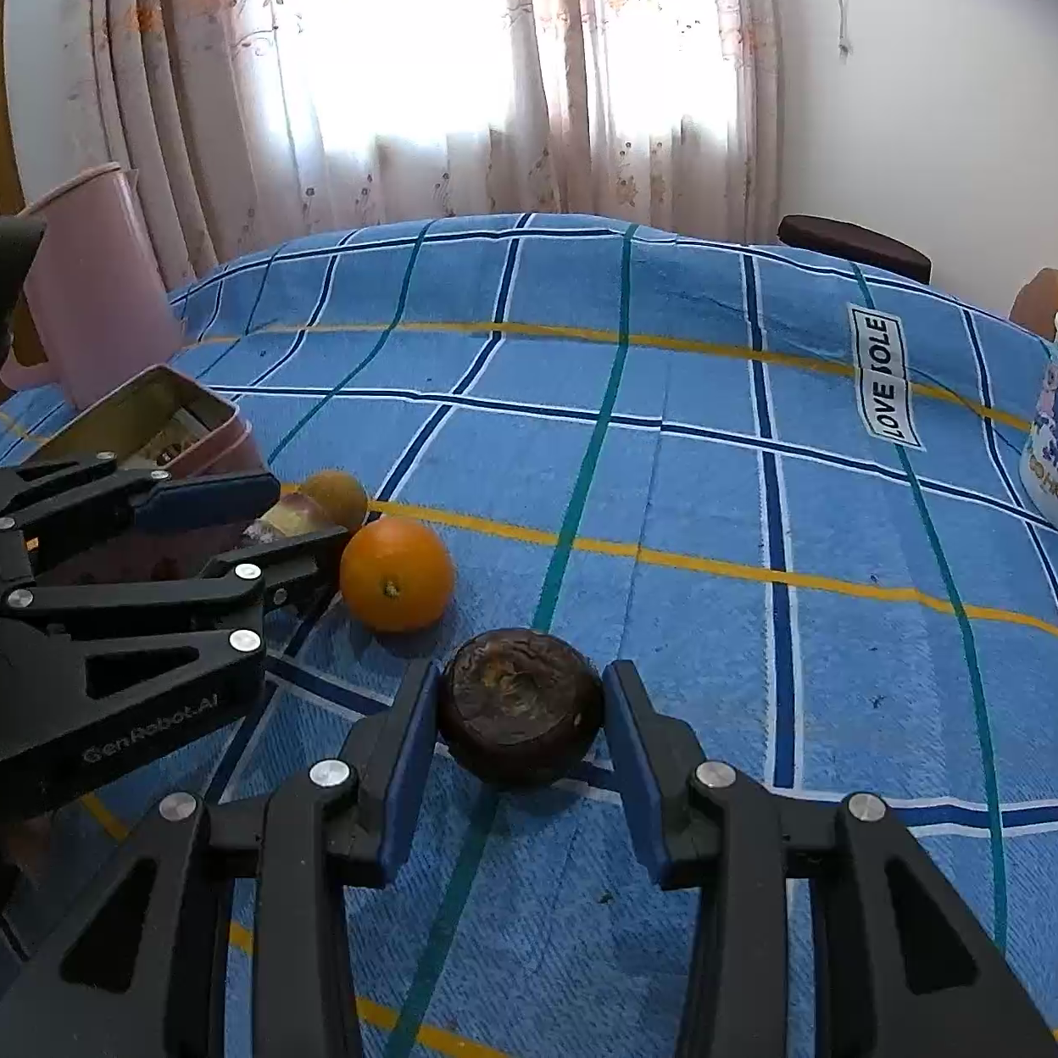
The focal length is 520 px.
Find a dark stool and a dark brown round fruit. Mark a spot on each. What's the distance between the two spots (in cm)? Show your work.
Dark stool: pixel (833, 236), depth ≈ 133.1 cm
Dark brown round fruit: pixel (522, 704), depth ≈ 11.0 cm
Difference in the image plane ≈ 154.5 cm
Depth difference = 133.1 - 11.0 = 122.1 cm
Total distance = √(difference in the image plane² + depth difference²) = √(154.5² + 122.1²) = 196.9 cm
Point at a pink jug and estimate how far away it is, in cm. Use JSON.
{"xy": [98, 306], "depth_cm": 31.0}
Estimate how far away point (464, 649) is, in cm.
11.9
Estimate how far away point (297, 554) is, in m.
0.145
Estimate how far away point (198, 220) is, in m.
0.734
